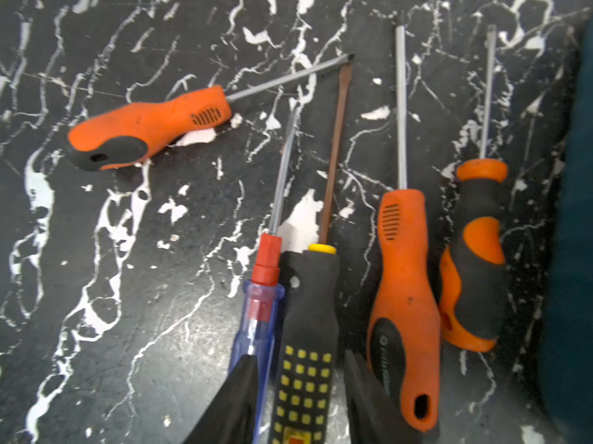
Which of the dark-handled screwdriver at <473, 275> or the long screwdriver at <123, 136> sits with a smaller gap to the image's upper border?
the long screwdriver
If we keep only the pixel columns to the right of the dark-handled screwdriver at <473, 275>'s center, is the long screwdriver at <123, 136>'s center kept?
no
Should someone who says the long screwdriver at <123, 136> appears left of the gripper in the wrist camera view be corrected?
no
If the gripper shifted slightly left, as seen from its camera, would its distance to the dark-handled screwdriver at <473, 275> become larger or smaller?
larger
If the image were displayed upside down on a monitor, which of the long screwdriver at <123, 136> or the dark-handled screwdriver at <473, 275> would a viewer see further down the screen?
the long screwdriver
